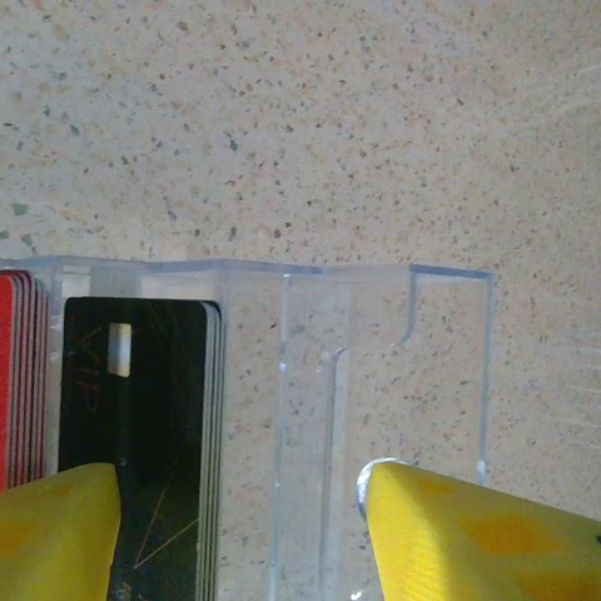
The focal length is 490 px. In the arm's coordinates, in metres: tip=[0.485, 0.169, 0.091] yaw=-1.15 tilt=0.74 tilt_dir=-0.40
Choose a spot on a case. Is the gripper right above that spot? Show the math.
Case: pixel (354, 366)
Spot straight below the gripper: (113, 419)
Error right in the picture ≈ 0.107 m
Error up in the picture ≈ 0.010 m
Picture right, in the arm's axes = (cos(yaw), sin(yaw)) = (cos(-1.15), sin(-1.15)) = (0.408, -0.913)
Picture up, in the arm's axes = (-sin(yaw), cos(yaw)) = (0.913, 0.408)
Move = error right × picture right + error up × picture up = 0.107 × (0.408, -0.913) + 0.010 × (0.913, 0.408) = (0.053, -0.094) m
Goal = tip + move = (0.485, 0.169) + (0.053, -0.094) = (0.538, 0.075) m
Length of the move = √(0.053² + (-0.094)²) = 0.108 m
Lined up (within 0.02 m)? 0.108 ≥ 0.02, so no
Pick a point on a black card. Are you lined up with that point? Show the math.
Black card: pixel (135, 420)
Spot straight below the gripper: (113, 419)
Error right in the picture ≈ -0.018 m (measured in the arm's xy plane; from this camera angle, the point appears right of the landing spot)
Error up in the picture ≈ 0.014 m
Picture right, in the arm's axes = (cos(yaw), sin(yaw)) = (cos(-1.15), sin(-1.15)) = (0.408, -0.913)
Picture up, in the arm's axes = (-sin(yaw), cos(yaw)) = (0.913, 0.408)
Move = error right × picture right + error up × picture up = -0.018 × (0.408, -0.913) + 0.014 × (0.913, 0.408) = (0.005, 0.022) m
Goal = tip + move = (0.485, 0.169) + (0.005, 0.022) = (0.490, 0.191) m
Length of the move = √(0.005² + 0.022²) = 0.023 m
Lined up (within 0.02 m)? 0.023 ≥ 0.02, so no
